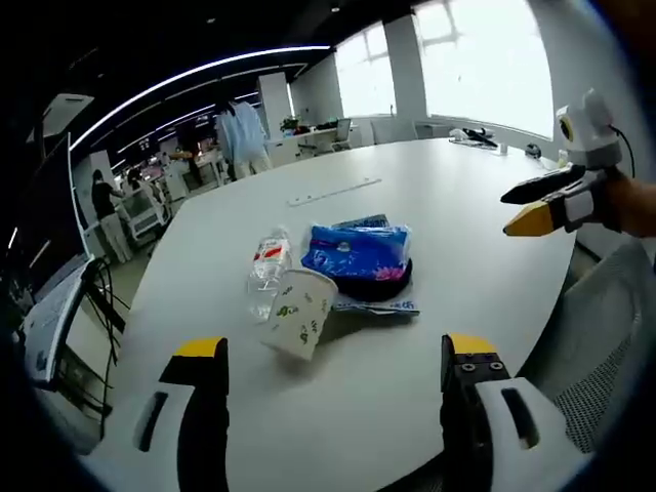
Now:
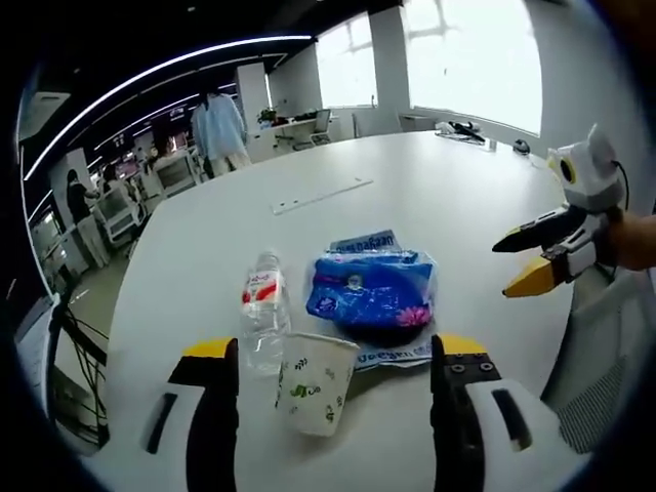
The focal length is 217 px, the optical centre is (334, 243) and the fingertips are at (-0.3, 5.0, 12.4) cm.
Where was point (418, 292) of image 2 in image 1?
[396, 255]
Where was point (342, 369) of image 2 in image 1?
[319, 297]
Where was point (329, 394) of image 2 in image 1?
[305, 315]
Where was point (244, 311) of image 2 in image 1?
[253, 265]
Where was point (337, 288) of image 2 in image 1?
[328, 250]
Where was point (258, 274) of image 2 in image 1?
[269, 241]
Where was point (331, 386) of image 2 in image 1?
[308, 309]
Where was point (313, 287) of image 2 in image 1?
[309, 249]
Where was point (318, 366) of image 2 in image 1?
[300, 292]
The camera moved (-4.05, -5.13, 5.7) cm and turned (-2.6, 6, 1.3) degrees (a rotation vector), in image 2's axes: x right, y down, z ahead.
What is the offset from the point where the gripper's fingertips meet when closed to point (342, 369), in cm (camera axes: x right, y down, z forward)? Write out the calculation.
Match in image 1: (319, 297)
Lens distortion: too large to triangulate
Estimated depth ≈ 14.2 cm
Right of the camera ≈ 0.6 cm
Down from the camera ≈ 9.4 cm
From the fingertips = (right, down, depth) − fingertips = (0.6, 9.4, 14.2) − (-0.3, 5.0, 12.4) = (0.9, 4.4, 1.8) cm
Between the fingers? no
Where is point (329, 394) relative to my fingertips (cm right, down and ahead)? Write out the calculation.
Match in image 1: (305, 315)
Lens distortion: too large to triangulate
Estimated depth ≈ 13.0 cm
Right of the camera ≈ -0.4 cm
Down from the camera ≈ 11.0 cm
From the fingertips = (right, down, depth) − fingertips = (-0.4, 11.0, 13.0) − (-0.3, 5.0, 12.4) = (-0.1, 6.0, 0.6) cm
Between the fingers? no
